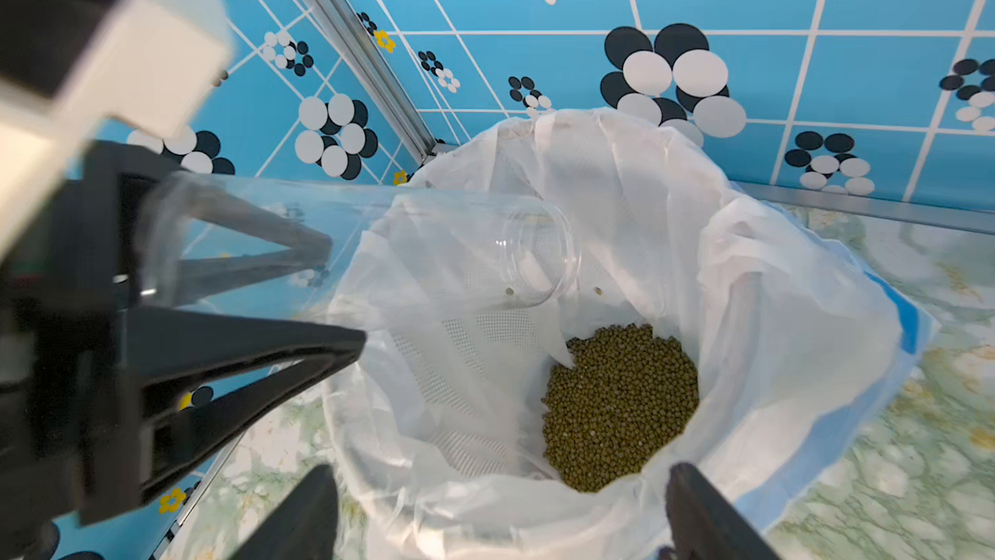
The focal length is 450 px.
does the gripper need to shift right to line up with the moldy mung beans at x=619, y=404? Yep
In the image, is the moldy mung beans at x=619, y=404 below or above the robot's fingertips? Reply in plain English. The moldy mung beans at x=619, y=404 appears above the robot's fingertips in the image.
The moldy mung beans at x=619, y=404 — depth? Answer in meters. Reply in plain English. Approximately 0.42 m.
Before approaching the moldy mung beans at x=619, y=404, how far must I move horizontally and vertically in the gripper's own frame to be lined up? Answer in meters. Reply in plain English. It's 0.12 m to the right and 0.24 m down.
